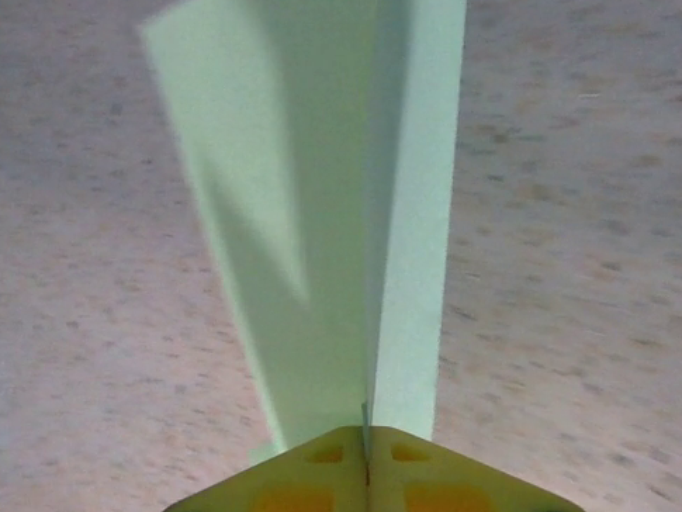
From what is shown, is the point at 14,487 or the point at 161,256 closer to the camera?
the point at 161,256

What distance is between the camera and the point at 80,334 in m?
0.266

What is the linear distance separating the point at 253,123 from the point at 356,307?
80 mm

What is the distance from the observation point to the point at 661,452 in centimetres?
14.7

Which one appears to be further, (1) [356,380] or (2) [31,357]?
(2) [31,357]

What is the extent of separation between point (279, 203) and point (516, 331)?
9.6 cm

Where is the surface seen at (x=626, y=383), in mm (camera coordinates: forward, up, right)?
(150, -35, 79)

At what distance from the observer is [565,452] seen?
15.9 cm

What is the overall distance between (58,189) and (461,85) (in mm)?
201

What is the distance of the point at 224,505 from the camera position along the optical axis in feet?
0.219

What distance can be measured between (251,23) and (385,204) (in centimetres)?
8.8

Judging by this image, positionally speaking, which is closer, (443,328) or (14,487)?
(443,328)

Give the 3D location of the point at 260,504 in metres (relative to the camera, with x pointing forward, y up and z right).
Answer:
(0.070, -0.032, -0.010)

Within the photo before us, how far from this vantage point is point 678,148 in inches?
5.50

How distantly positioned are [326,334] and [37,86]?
0.196 m

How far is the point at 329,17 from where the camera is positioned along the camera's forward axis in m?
0.189

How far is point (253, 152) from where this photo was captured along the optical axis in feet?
0.686

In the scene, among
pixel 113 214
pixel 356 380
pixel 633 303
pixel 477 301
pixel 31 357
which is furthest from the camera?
pixel 31 357

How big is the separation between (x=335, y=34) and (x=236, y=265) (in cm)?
9.3

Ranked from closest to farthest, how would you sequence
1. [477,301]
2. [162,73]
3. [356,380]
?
1. [477,301]
2. [356,380]
3. [162,73]

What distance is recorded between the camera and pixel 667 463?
5.75 inches

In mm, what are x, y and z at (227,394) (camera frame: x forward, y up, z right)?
(223, -56, -46)

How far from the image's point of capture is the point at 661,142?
142mm
